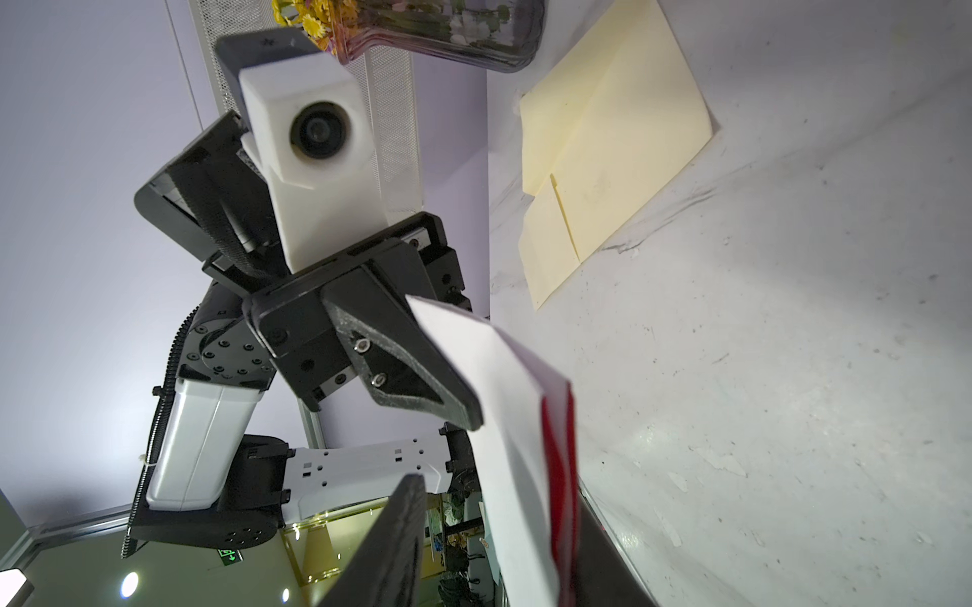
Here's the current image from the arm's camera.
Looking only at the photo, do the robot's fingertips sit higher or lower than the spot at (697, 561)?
In the photo, the robot's fingertips appear higher than the spot at (697, 561).
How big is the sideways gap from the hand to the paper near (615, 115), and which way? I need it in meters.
About 0.107 meters right, I think.
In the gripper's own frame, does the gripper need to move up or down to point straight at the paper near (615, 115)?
Go up.
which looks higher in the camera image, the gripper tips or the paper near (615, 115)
The paper near (615, 115) is higher in the camera image.
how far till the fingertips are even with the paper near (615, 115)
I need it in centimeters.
About 24.6 centimeters, forward only.
